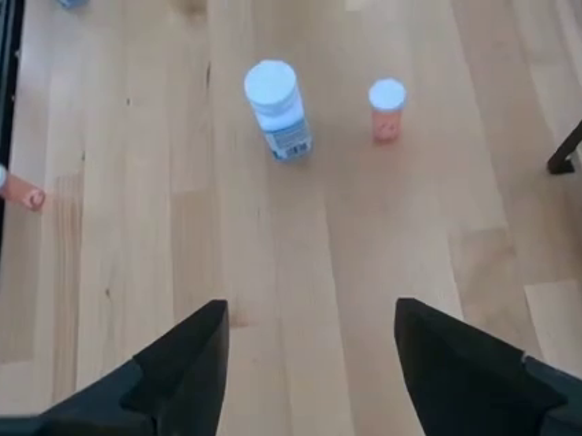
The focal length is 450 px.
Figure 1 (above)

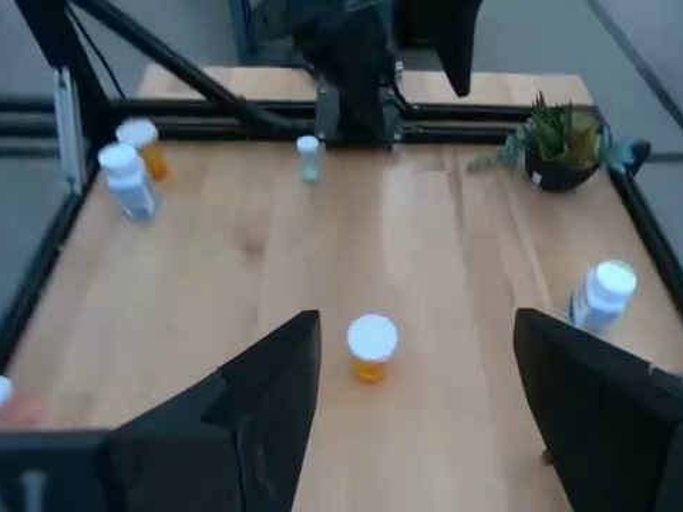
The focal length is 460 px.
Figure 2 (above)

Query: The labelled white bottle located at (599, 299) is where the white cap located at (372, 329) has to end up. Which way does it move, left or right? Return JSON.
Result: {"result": "right"}
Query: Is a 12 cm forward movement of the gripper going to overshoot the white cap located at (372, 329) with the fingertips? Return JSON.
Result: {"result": false}
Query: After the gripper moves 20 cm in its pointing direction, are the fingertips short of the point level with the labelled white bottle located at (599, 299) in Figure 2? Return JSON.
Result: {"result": true}
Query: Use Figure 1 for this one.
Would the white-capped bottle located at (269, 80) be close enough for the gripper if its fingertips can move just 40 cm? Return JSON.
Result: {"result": true}
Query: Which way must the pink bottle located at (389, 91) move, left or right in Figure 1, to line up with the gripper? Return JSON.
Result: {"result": "left"}
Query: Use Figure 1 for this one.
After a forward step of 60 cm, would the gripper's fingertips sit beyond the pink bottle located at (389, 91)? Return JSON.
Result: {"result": true}
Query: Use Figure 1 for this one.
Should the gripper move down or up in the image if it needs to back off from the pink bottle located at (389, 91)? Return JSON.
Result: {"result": "down"}
